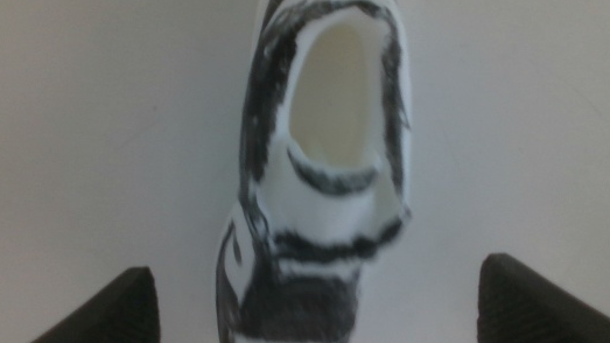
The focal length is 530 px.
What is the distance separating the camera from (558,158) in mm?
208

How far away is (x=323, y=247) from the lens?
0.146 metres

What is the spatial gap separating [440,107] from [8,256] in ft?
0.588

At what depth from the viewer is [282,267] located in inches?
5.99

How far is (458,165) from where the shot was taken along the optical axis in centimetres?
20.4

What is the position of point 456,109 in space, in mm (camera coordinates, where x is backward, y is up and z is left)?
(-198, 23, -57)

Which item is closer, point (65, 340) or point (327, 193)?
point (65, 340)

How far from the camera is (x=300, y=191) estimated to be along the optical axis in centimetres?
14.0

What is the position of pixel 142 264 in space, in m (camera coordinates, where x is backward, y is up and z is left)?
(-0.216, -0.038, 0.066)

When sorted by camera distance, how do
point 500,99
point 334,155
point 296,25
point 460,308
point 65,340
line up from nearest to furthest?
point 65,340, point 296,25, point 334,155, point 500,99, point 460,308

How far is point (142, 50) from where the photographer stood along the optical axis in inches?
7.53

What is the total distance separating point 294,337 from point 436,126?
0.093 metres

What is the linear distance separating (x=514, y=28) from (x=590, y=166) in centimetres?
6.4

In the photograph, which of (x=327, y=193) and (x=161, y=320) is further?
(x=161, y=320)

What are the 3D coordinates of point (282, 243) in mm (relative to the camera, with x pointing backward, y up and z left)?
(-146, -20, 6)

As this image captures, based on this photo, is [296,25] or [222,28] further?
[222,28]

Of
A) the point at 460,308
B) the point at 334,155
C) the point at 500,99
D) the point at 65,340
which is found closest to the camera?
the point at 65,340

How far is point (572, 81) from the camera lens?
0.199m

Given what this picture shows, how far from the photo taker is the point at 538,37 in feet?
0.638

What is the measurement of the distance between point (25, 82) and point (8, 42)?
0.048ft

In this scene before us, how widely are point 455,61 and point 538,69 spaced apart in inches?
1.26

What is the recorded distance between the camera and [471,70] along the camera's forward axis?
0.644 feet

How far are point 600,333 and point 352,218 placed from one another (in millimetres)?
69
